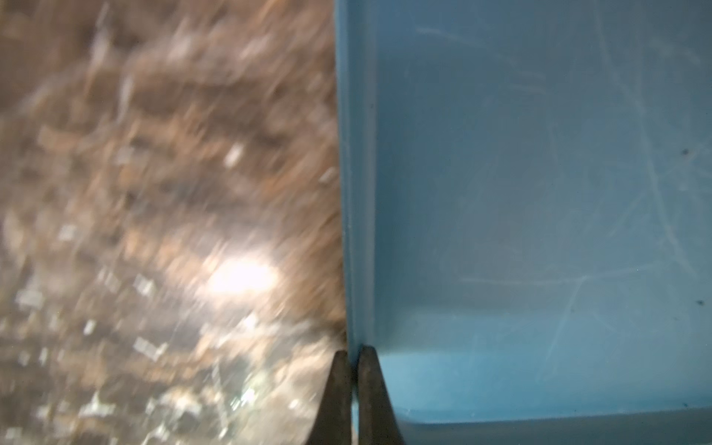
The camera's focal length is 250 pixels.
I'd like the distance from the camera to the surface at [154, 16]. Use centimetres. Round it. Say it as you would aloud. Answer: six centimetres
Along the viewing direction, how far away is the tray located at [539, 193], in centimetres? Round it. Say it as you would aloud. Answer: eight centimetres
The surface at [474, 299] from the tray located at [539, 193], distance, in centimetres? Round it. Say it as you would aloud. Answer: four centimetres
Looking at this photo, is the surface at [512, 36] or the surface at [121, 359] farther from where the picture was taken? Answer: the surface at [121, 359]
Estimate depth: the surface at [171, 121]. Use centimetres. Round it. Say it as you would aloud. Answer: seven centimetres
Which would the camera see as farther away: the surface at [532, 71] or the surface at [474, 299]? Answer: the surface at [474, 299]
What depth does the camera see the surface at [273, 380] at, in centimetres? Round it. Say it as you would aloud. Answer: ten centimetres
